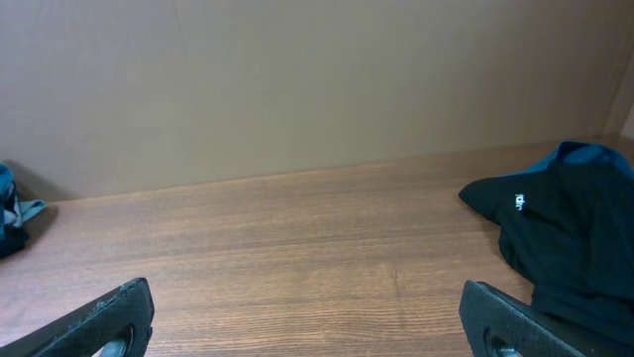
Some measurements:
How far is it from point (281,107) over to the plain beige wall at (297,89)? Answer in m.
about 0.043 m
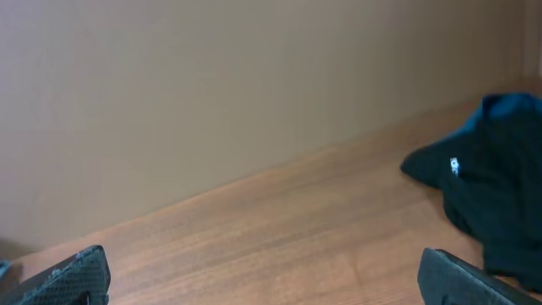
How far is it from the beige wall at (205,66) over to the small white tag at (454,166)? Answer in m.
about 0.411 m
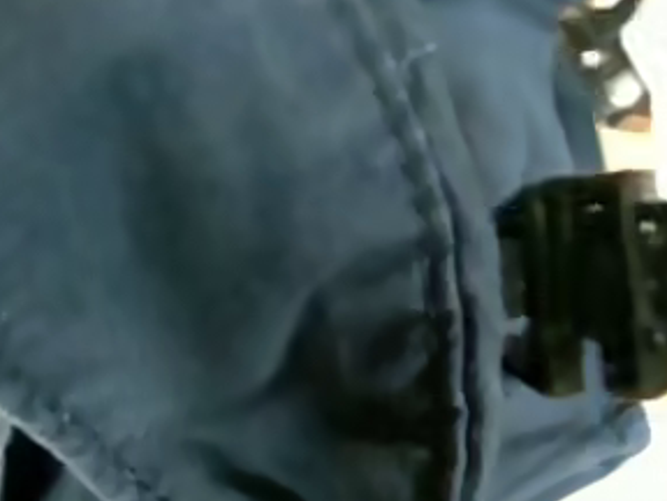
How far is it from point (529,316) over to point (519,212)? Answer in m.
about 0.032 m
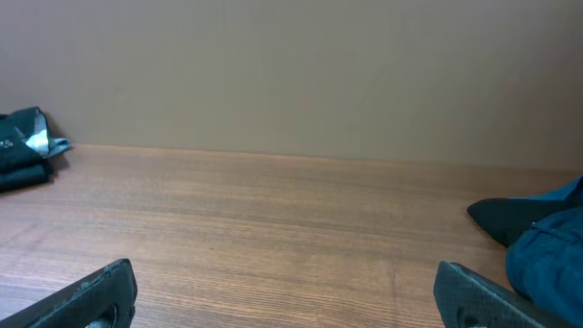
How far is it from point (450,271) over to the plain brown wall at (295,66)? Answer in m.
about 0.510 m
